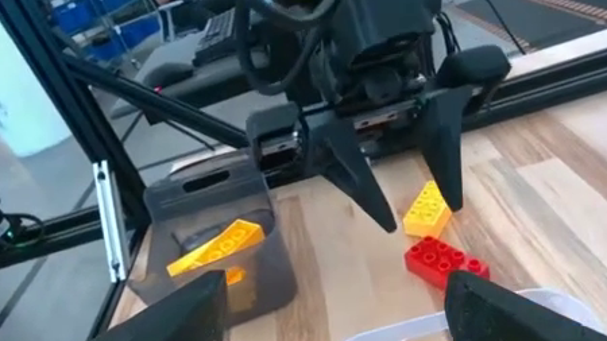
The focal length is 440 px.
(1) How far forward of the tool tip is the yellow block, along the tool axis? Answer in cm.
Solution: 29.4 cm
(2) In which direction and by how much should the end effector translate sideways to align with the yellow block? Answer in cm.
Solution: 11.5 cm to the right
